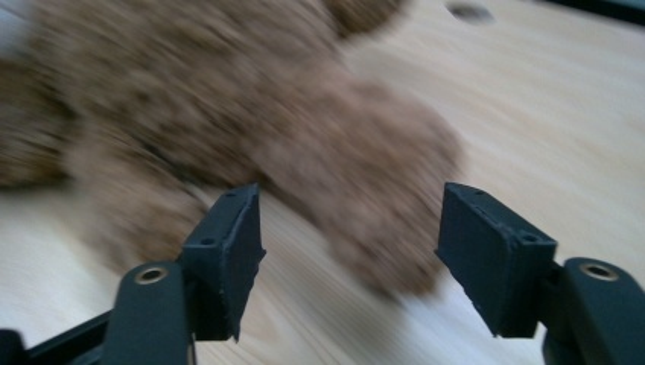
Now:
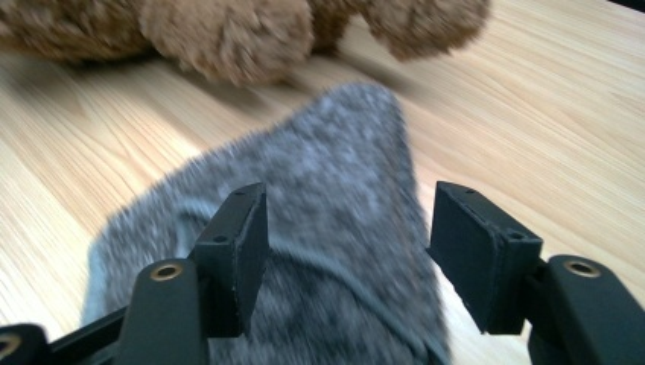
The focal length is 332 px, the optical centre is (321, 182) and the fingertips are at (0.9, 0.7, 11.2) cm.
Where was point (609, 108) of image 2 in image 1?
[623, 135]
